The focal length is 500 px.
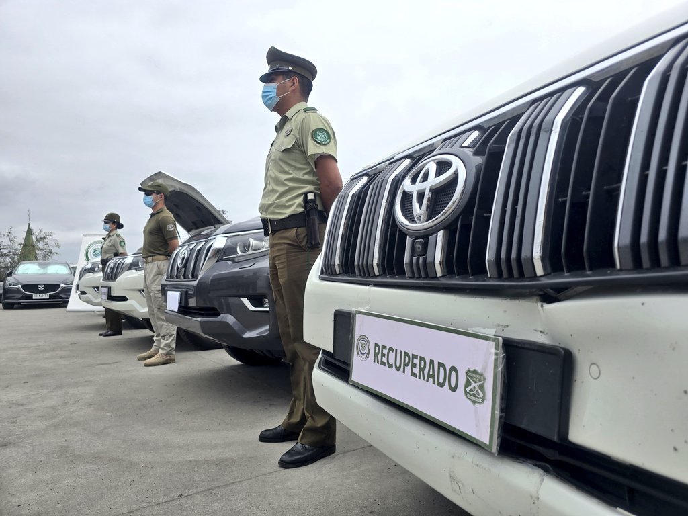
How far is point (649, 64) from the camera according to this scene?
2.93 feet

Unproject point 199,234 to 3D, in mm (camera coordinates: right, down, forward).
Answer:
(-1125, -186, 3930)

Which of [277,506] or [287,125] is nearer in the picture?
[277,506]

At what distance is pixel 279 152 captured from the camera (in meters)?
2.38

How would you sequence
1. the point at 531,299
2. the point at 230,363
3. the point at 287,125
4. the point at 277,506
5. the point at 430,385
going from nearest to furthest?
the point at 531,299 → the point at 430,385 → the point at 277,506 → the point at 287,125 → the point at 230,363

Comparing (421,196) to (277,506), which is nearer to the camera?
(421,196)

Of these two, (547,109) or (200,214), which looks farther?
(200,214)

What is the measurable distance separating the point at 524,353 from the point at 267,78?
6.79 feet

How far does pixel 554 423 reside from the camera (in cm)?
85

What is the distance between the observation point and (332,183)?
2.28m

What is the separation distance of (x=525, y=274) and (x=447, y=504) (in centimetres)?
117

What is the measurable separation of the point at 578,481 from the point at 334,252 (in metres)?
0.99

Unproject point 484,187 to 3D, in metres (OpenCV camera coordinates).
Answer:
(0.30, -0.15, 1.08)

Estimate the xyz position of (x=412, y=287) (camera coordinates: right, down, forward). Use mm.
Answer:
(169, 73, 1250)

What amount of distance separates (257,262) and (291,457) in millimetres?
1207

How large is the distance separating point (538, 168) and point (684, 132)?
25 centimetres

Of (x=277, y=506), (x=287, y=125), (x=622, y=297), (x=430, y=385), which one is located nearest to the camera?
(x=622, y=297)

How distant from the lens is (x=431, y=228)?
1.15 meters

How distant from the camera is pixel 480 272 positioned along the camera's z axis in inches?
41.6

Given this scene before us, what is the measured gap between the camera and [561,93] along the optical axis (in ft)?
3.43

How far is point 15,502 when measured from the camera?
1.84 m

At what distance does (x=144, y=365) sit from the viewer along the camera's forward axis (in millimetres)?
4508

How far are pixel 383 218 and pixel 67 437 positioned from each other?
2.19 metres
